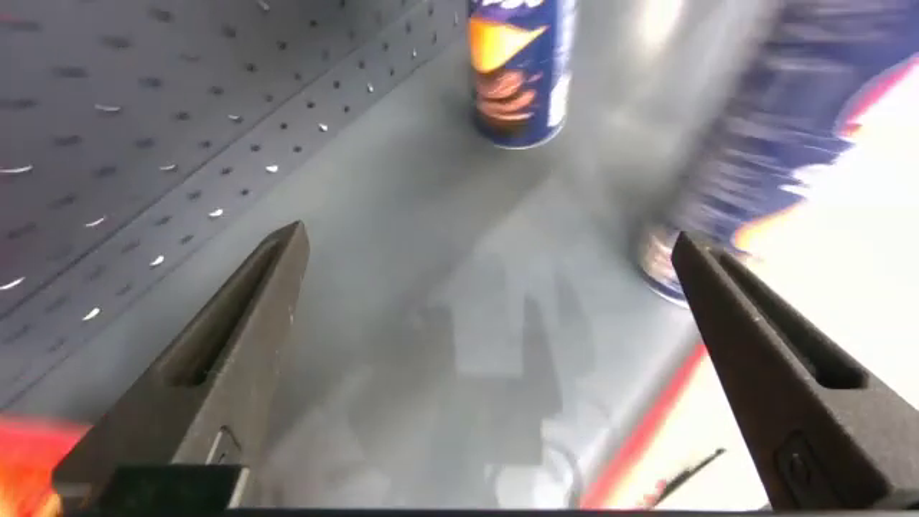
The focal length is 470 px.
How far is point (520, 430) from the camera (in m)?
0.261
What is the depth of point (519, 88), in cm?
29.7
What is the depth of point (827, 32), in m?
0.143
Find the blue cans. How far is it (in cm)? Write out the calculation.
Pixel: (520, 71)
Endpoints: (473, 74), (567, 74)
Apparent span = 567 − 473 = 94 px
Actual span ≈ 6.1 cm
Depth = focal length × actual span ÷ apparent span = 470 × 6.1 ÷ 94 = 30.5 cm
